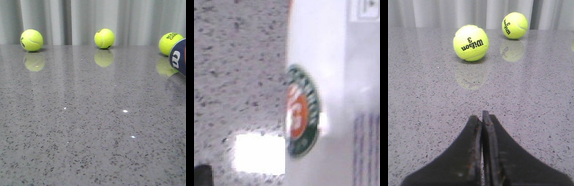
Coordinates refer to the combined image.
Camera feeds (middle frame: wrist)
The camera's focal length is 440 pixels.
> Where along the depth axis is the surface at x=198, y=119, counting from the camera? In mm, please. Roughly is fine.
234 millimeters
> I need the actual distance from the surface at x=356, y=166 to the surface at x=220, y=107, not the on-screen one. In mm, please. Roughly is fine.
129 millimeters
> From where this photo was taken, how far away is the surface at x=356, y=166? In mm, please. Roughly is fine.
111 millimeters
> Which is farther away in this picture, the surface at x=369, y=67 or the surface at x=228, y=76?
The surface at x=228, y=76
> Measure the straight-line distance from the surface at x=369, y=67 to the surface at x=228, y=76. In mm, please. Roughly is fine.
129 millimeters
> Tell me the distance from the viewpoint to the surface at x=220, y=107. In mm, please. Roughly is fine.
229 millimeters
